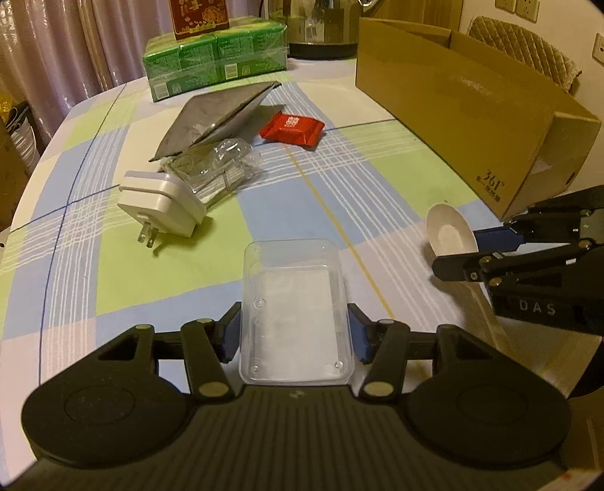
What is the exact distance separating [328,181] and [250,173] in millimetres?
76

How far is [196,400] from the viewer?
58mm

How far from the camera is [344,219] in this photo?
233 millimetres

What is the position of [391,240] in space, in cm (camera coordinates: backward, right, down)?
(-21.8, 7.5, -0.1)

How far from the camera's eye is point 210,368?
2.75 inches

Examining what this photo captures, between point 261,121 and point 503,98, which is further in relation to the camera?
point 261,121

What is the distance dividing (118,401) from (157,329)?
14.0cm

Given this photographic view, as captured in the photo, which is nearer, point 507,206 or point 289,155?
point 507,206

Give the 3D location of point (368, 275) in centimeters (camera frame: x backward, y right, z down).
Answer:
(-19.9, 5.1, 2.5)

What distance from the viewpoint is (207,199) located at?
244mm

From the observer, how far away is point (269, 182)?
0.26 metres

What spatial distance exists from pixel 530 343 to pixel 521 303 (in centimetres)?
11.2

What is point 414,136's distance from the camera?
0.32 m

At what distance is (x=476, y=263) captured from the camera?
13.8 cm

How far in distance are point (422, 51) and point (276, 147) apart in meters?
0.20

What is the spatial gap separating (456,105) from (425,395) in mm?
283

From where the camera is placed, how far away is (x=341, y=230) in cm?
22.5

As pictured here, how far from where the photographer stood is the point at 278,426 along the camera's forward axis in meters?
0.05

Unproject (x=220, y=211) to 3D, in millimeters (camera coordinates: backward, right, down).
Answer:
(-242, -68, -26)

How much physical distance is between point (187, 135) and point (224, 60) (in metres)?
0.26

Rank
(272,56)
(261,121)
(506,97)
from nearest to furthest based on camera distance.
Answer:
1. (506,97)
2. (261,121)
3. (272,56)

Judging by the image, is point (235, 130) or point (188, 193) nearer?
point (188, 193)

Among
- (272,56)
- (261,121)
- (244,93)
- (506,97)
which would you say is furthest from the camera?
(272,56)
